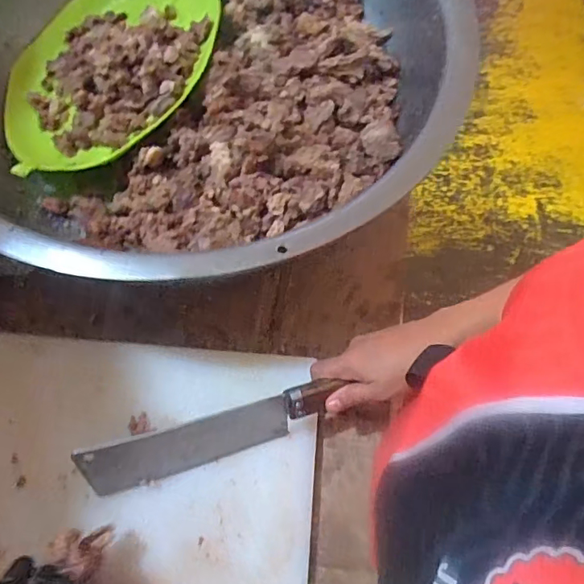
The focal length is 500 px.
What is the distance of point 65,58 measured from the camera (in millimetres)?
734

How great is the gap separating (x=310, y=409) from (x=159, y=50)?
49.6 cm

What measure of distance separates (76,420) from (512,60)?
2040mm

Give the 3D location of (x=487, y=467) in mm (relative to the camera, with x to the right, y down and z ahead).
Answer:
(92, 83, 229)

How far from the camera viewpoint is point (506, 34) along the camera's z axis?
2038 millimetres

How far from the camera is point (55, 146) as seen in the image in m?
0.670

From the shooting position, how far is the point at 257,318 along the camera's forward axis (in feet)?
1.915

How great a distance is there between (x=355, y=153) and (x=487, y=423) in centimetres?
42.1

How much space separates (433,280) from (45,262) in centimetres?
128.0

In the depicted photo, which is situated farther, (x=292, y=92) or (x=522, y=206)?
(x=522, y=206)

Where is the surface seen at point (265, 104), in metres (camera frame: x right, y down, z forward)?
(-0.032, -0.222, 0.640)

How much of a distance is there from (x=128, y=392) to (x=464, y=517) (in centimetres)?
41.4

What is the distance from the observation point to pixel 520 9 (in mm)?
2121

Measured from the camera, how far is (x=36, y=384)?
0.534 metres

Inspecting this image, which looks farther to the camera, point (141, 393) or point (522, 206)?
point (522, 206)

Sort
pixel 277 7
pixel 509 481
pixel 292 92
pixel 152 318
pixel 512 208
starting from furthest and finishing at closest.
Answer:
pixel 512 208
pixel 277 7
pixel 292 92
pixel 152 318
pixel 509 481

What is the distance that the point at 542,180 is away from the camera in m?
1.721

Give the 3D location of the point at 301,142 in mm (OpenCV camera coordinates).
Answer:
(11, -169, 608)

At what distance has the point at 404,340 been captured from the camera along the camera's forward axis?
45.1 cm

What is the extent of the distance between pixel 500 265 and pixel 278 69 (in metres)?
1.153

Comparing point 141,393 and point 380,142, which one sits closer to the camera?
point 141,393

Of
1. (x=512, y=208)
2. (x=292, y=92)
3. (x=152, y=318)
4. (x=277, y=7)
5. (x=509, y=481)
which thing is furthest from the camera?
(x=512, y=208)

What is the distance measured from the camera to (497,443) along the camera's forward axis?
234 millimetres
